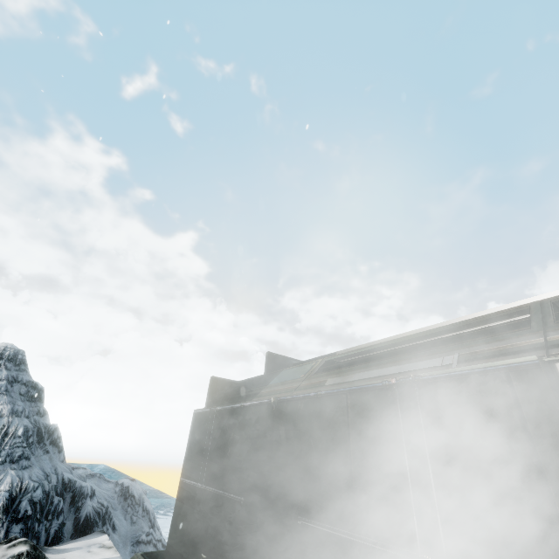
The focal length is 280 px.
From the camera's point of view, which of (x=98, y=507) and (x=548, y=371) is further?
(x=98, y=507)

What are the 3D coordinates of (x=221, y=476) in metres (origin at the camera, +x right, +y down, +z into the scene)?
(-1.08, 3.67, 5.21)

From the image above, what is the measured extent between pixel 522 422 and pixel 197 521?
5.81 metres

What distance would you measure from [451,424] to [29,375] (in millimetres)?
12566

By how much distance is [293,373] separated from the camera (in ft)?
19.9

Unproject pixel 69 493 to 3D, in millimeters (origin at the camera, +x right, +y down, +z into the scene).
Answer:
(-5781, 5901, 7691)

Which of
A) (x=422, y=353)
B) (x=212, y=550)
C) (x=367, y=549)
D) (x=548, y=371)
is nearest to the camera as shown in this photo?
(x=548, y=371)

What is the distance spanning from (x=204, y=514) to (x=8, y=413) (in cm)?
707

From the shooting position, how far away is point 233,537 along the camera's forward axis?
171 inches

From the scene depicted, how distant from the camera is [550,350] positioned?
97.4 inches

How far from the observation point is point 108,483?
11.1 m

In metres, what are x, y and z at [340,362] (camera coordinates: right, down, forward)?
(1.30, 1.78, 5.98)

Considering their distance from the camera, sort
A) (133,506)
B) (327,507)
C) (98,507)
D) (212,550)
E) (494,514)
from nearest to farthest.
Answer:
(494,514)
(327,507)
(212,550)
(98,507)
(133,506)

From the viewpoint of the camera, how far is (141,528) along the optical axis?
9.23 m

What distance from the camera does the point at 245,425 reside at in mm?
5160

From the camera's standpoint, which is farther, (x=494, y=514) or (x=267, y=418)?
(x=267, y=418)

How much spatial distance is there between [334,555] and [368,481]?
862mm

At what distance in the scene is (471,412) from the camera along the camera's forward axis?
2463mm

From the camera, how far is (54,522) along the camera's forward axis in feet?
22.4

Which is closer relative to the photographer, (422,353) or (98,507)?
(422,353)

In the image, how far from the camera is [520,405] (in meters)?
2.22

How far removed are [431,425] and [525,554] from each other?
93 centimetres

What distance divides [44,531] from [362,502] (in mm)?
8178
